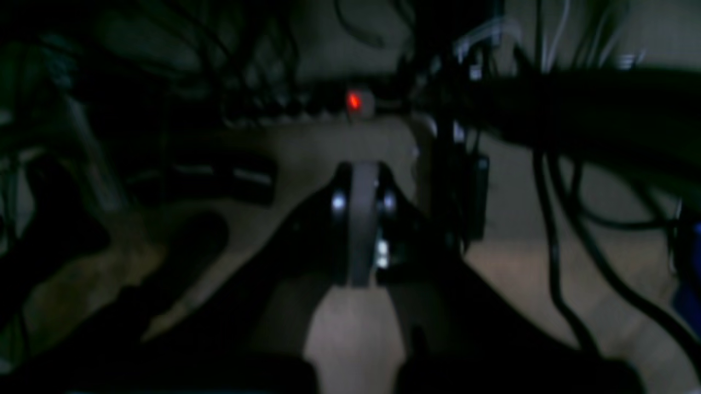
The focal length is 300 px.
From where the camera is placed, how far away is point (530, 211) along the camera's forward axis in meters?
0.297

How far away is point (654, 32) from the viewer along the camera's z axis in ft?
0.787
